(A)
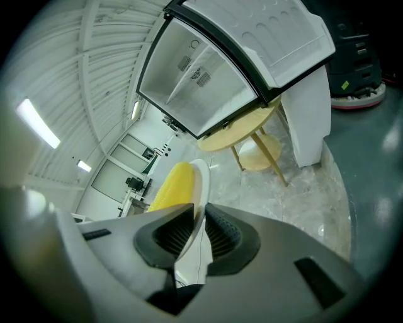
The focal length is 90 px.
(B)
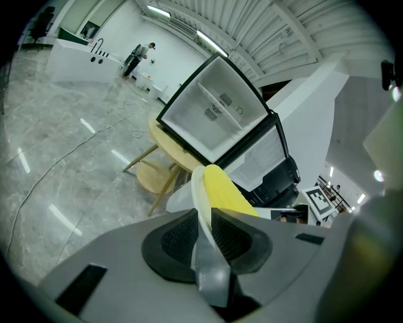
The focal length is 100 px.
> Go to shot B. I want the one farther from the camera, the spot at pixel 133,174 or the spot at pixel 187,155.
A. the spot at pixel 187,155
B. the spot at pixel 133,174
B
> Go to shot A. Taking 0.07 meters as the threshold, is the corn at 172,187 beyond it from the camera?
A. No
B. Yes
B
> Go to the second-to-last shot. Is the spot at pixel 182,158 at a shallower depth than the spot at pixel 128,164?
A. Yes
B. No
A
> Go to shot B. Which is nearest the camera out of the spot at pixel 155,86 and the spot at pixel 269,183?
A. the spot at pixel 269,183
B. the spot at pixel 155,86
A
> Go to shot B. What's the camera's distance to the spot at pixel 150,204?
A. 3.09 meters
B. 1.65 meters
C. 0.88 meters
C
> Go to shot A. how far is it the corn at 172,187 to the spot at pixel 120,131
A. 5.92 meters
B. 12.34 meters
A
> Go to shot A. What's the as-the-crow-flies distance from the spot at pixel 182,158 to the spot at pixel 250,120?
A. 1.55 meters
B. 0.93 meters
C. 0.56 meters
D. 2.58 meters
D
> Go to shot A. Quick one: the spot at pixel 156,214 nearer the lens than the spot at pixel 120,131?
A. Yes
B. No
A
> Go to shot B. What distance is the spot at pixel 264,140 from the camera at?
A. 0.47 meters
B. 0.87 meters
A
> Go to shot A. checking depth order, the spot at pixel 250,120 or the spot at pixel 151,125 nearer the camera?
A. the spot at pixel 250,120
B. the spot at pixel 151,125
A
